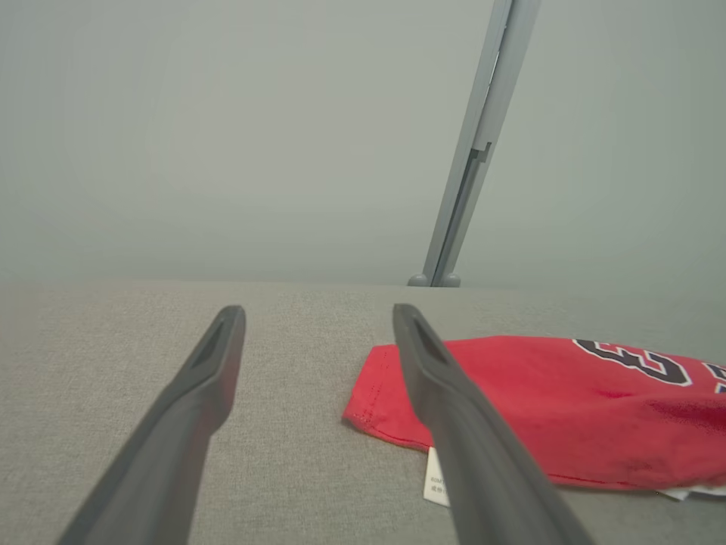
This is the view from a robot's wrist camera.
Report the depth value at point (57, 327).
Around 11.3 inches
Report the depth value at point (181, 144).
Around 22.0 inches
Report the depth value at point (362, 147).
Around 24.7 inches
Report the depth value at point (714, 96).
Around 28.2 inches
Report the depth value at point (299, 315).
Around 14.0 inches
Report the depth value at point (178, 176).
Around 22.7 inches
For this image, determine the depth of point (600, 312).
Around 18.3 inches
